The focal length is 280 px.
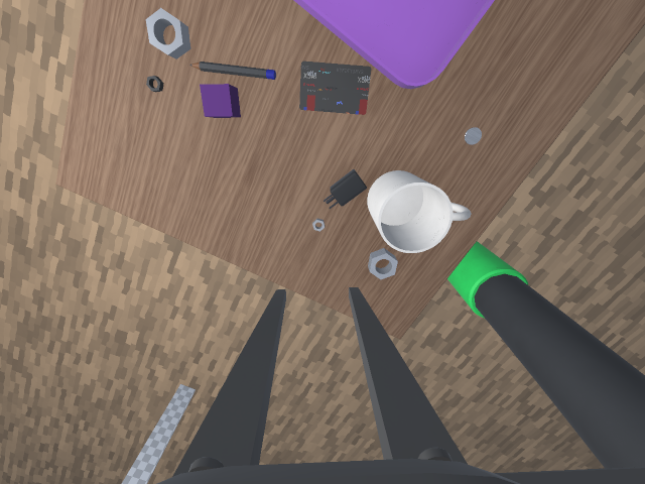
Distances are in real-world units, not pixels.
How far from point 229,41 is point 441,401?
76.92 inches

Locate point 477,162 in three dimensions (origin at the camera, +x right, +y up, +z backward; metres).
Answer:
(0.210, 0.107, -0.380)

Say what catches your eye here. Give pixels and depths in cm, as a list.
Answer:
- card (334, 88): 35.0 cm
- nut (318, 228): 41.3 cm
- plug (346, 189): 36.7 cm
- coin (473, 135): 36.5 cm
- block (220, 101): 32.9 cm
- mug (411, 212): 40.3 cm

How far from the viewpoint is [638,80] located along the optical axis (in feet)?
3.40

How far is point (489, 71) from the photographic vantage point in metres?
0.34

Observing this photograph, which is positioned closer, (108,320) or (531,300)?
(531,300)

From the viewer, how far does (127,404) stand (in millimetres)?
1731

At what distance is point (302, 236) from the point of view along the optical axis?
1.393 feet

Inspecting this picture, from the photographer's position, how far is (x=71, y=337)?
1.55 m

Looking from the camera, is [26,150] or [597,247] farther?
[597,247]

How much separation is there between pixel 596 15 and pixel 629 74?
45.09 inches

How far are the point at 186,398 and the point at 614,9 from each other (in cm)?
204.9

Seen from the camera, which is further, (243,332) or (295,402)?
(295,402)

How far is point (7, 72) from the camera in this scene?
3.542 feet

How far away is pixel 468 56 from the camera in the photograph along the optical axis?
0.34 meters

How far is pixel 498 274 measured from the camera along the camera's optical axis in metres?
0.42

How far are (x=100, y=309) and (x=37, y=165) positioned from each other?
2.408ft

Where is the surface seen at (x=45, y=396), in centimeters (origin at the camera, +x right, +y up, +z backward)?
(-170.4, -95.3, -172.3)
